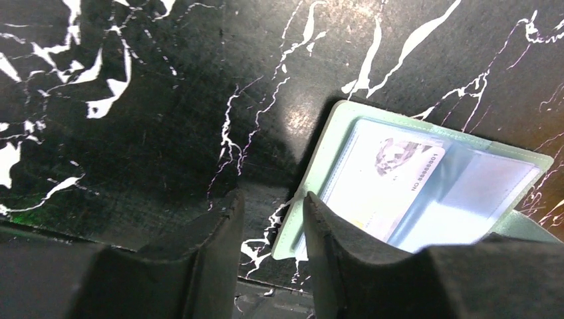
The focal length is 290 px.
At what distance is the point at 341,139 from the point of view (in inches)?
5.60

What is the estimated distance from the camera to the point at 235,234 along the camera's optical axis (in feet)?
0.391

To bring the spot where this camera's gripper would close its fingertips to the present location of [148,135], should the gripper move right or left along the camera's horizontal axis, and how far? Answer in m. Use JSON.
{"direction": "left", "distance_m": 0.055}

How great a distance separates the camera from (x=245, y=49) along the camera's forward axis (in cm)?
11.6

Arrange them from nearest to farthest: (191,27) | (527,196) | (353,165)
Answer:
(191,27) → (353,165) → (527,196)

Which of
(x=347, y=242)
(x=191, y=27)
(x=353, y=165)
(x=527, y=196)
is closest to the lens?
(x=347, y=242)

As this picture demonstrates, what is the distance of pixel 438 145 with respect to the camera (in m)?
0.151

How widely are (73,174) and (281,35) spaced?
11.2 centimetres

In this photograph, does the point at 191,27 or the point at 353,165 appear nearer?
the point at 191,27

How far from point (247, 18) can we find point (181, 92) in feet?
0.132

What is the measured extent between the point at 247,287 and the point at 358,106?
0.473ft

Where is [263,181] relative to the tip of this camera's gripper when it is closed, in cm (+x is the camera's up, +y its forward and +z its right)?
(0.7, 0.3, -0.5)

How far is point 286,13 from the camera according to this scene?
0.112 m

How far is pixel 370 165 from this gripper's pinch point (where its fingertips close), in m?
0.054

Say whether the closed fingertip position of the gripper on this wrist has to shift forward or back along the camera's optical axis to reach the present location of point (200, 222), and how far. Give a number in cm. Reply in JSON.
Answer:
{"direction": "back", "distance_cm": 5.0}

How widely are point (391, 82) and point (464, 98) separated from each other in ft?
0.149

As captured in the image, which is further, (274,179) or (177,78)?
(274,179)

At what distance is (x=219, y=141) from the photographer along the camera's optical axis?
0.135m

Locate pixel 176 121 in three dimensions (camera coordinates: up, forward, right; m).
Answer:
(0.018, 0.127, -0.044)

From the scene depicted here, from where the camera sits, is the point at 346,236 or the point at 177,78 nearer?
the point at 346,236

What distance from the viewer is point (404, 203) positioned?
0.168 metres

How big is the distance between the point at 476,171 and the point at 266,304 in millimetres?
167

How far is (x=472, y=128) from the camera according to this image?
0.160m

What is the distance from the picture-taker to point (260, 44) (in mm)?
116

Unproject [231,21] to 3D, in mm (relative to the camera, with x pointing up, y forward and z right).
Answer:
(54, 110, -18)

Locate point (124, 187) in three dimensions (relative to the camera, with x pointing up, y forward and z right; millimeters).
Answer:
(-12, 139, -74)
